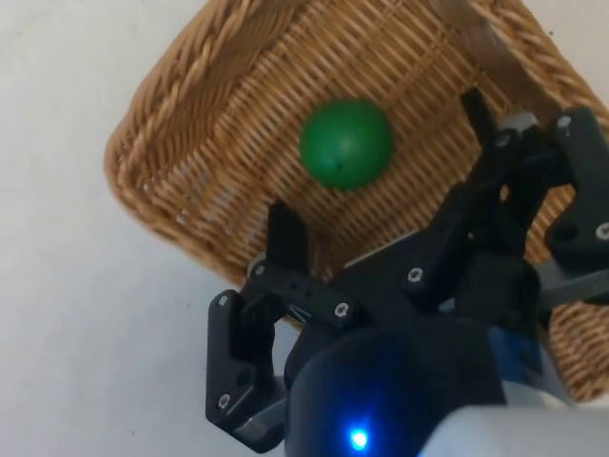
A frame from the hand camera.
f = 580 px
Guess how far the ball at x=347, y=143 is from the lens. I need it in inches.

10.3

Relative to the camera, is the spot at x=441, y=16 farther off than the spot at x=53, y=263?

no

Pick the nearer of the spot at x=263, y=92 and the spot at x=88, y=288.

spot at x=263, y=92

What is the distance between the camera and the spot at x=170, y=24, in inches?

11.2

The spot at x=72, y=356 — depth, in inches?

17.5

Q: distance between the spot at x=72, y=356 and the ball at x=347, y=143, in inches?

11.8

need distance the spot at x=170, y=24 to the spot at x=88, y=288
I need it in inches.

7.8

